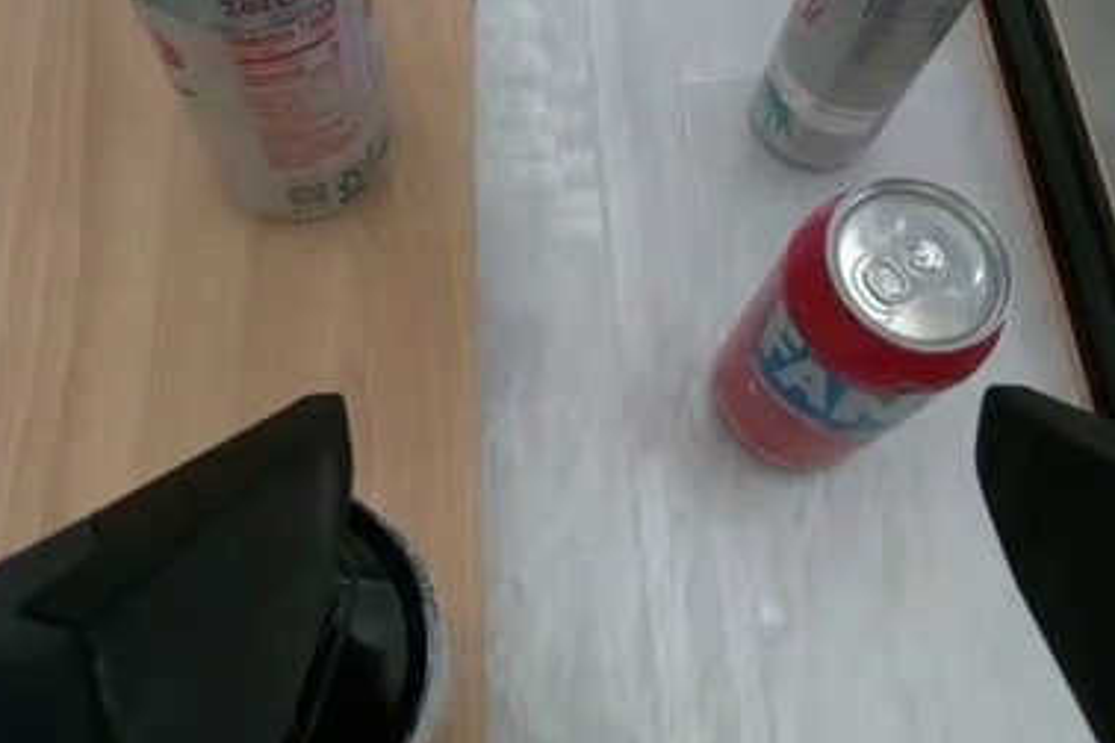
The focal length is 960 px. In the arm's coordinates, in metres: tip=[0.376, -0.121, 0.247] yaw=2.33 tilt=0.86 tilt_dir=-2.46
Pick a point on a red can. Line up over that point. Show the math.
Red can: pixel (865, 328)
Spot straight below the gripper: (542, 688)
Gap right in the image ≈ 0.079 m
Gap up in the image ≈ 0.080 m
Image right, in the arm's axes = (cos(yaw), sin(yaw)) = (cos(2.33), sin(2.33)) = (-0.688, 0.725)
Image up, in the arm's axes = (-sin(yaw), cos(yaw)) = (-0.725, -0.688)
Move = gap right × image right + gap up × image up = 0.079 × (-0.688, 0.725) + 0.080 × (-0.725, -0.688) = (-0.112, 0.002) m
Goal = tip + move = (0.376, -0.121) + (-0.112, 0.002) = (0.264, -0.119) m
Length of the move = √((-0.112)² + 0.002²) = 0.112 m
Lined up already (within 0.02 m)? 0.112 ≥ 0.02, so no
